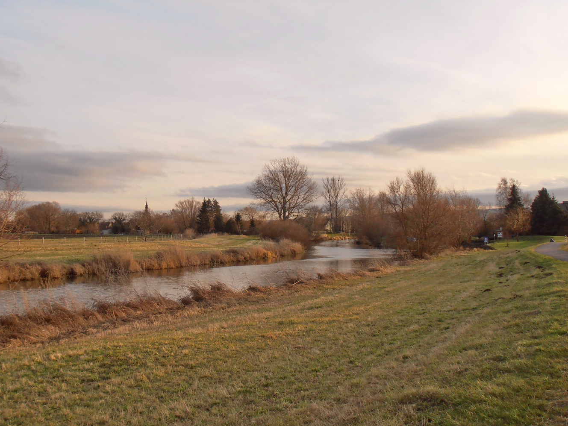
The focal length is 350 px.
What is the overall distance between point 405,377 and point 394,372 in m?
0.40

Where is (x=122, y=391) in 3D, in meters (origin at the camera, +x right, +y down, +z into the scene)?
(-2.82, 3.10, 5.98)

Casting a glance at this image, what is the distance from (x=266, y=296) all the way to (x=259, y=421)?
11407 millimetres

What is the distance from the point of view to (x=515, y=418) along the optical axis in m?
3.36

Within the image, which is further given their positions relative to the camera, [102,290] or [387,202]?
[387,202]

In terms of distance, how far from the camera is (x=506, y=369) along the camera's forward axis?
461cm

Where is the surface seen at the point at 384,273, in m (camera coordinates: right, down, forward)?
(6.33, 3.84, 22.03)

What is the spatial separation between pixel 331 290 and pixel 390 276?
5.29m

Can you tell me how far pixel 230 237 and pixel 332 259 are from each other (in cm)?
2586

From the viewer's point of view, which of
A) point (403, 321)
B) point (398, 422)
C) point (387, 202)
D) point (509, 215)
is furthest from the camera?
point (509, 215)

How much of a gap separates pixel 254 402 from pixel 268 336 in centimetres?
348

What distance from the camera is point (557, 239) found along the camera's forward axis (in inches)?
1457

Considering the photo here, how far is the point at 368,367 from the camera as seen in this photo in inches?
253

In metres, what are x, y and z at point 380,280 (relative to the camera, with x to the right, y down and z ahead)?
(5.20, 3.66, 18.88)

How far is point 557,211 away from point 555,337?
54253 mm

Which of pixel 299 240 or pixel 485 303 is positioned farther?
pixel 299 240

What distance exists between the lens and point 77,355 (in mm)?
7559

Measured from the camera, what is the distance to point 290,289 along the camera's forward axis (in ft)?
57.5

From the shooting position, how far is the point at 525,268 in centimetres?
1566

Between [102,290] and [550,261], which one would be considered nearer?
[550,261]

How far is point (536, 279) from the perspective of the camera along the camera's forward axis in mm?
11970

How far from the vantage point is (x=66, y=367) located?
6.94 metres

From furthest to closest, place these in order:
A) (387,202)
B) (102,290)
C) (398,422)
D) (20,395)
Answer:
(387,202) > (102,290) > (20,395) > (398,422)
